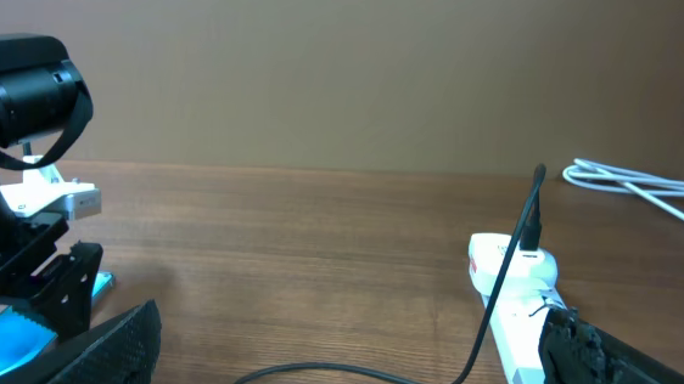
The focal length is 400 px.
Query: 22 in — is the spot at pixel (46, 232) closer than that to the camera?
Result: yep
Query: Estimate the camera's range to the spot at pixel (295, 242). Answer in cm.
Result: Approximately 46.1 cm.
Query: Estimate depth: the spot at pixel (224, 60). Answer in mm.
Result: I'd estimate 582 mm.
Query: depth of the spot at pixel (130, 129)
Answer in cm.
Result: 64.4 cm from the camera.
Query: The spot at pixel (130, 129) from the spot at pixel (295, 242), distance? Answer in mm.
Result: Roughly 378 mm in a straight line.
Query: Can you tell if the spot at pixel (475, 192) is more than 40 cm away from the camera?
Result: yep
